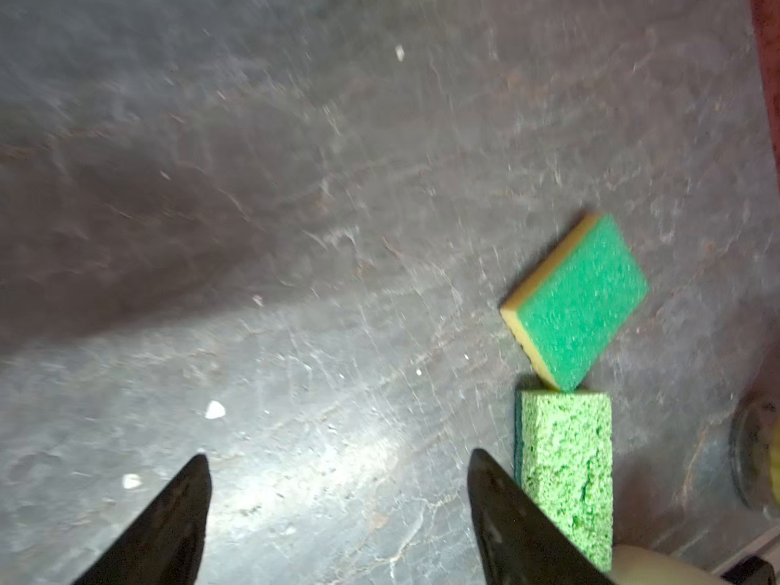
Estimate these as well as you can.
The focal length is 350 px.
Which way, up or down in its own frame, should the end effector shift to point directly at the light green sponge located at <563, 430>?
In the end effector's frame, pointing straight at the light green sponge located at <563, 430> requires the gripper to move down.

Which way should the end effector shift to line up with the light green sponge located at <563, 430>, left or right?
Relative to the gripper, the light green sponge located at <563, 430> is on the right.

